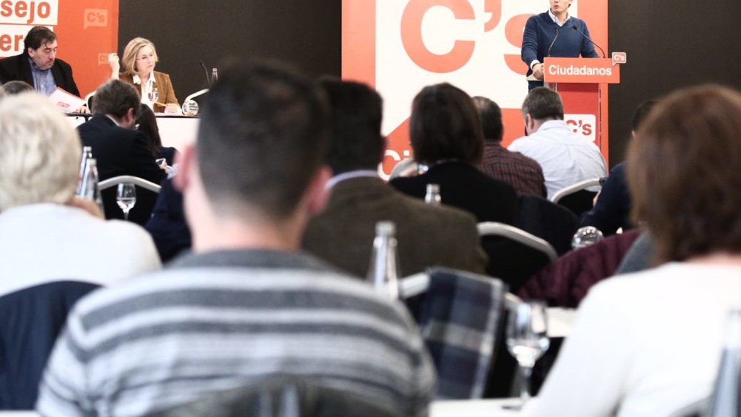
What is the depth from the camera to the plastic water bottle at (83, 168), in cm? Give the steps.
Opposite edges: (87, 146), (81, 197)
True size across the line of sight ≈ 19.0 cm
Size in the image = √((87 - 81)² + (197 - 146)²) = 51 px
Focal length ≈ 1130 px
Distance = focal length × true size / size in the image = 1130 × 19.0 / 51 = 421.0 cm
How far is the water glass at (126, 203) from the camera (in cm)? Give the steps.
Opposite edges: (127, 183), (125, 219)
True size across the line of sight ≈ 14.9 cm
Size in the image = √((127 - 125)² + (219 - 183)²) = 36 px
Distance = focal length × true size / size in the image = 1130 × 14.9 / 36 = 467.7 cm
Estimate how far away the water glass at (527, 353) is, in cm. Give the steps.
Opposite edges: (518, 302), (528, 399)
True size across the line of sight ≈ 18.1 cm
Size in the image = √((528 - 518)² + (399 - 302)²) = 98 px
Distance = focal length × true size / size in the image = 1130 × 18.1 / 98 = 208.7 cm
